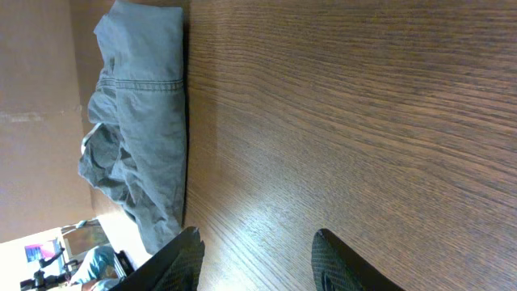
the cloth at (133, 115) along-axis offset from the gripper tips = 22.2 cm
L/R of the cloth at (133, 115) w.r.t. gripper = Left
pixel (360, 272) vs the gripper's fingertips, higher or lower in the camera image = Lower
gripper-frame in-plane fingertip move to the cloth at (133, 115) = Left: 14.6 cm; down: 2.6 cm
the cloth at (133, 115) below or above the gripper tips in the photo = Above
